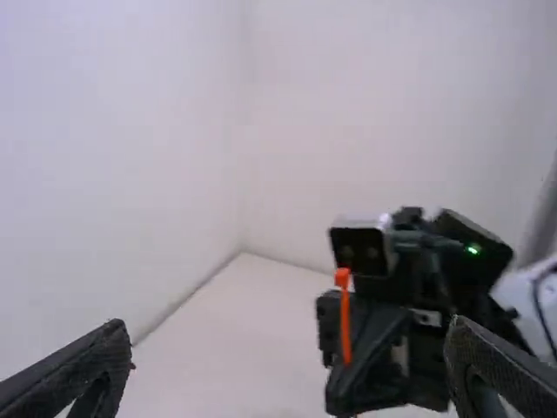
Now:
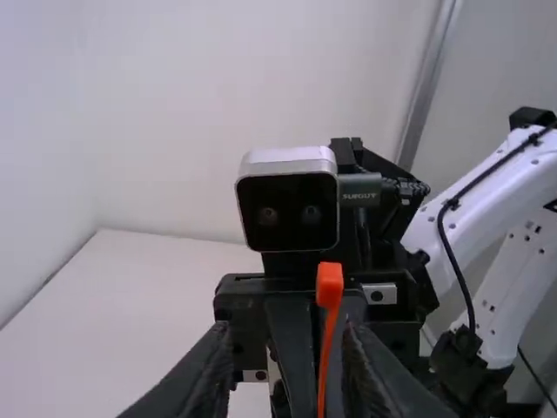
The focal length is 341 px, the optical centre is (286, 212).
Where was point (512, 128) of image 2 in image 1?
out of view
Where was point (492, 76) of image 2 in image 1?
out of view
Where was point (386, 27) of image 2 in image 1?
[517, 68]
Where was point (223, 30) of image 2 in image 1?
[348, 81]
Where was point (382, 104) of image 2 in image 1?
[510, 146]
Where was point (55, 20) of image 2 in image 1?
[219, 84]
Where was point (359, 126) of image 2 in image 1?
[481, 168]
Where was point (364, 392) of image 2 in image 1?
on the gripper
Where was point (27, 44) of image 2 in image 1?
[200, 104]
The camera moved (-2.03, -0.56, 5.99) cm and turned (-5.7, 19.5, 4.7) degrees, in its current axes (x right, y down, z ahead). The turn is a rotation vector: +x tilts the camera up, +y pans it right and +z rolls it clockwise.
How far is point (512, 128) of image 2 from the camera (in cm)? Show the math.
In image 1: out of view, so can't triangulate
Depth ≈ 35.2 cm
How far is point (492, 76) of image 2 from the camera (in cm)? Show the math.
In image 1: out of view, so can't triangulate
Depth ≈ 80.5 cm
